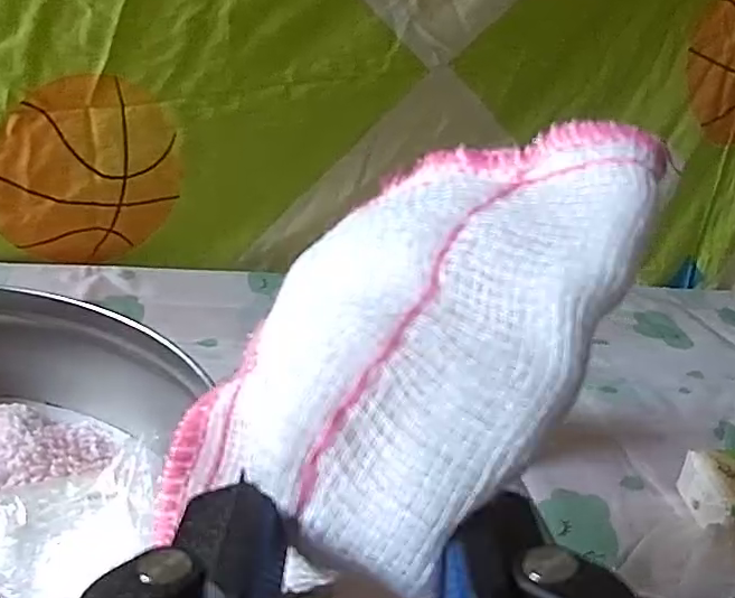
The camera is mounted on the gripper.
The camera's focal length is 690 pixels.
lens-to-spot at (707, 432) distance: 35.1 cm.
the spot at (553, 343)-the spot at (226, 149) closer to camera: The spot at (553, 343).
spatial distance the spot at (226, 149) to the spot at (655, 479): 34.4 cm.
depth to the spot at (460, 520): 8.9 cm.
